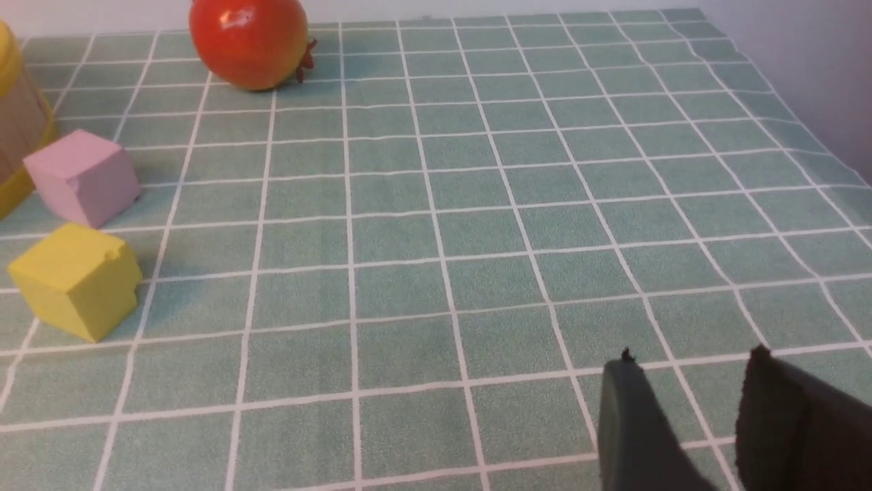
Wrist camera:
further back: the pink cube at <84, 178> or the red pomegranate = the red pomegranate
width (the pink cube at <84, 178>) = 5 centimetres
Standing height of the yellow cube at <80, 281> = 3 centimetres
